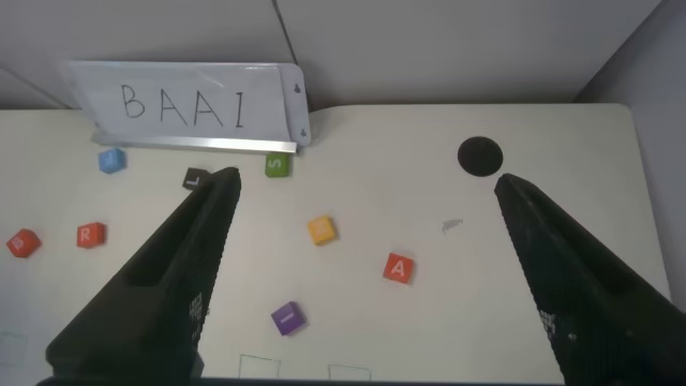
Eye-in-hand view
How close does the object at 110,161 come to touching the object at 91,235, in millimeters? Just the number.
79
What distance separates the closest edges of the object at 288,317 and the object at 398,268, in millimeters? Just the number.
111
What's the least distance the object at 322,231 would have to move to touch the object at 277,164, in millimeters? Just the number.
77
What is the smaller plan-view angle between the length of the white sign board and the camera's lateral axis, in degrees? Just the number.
6
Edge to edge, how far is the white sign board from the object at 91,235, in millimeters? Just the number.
123
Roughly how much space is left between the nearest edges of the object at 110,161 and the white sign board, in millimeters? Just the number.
11
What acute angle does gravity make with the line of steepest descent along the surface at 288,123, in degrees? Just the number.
26
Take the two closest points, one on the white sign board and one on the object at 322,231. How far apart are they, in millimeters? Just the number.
108
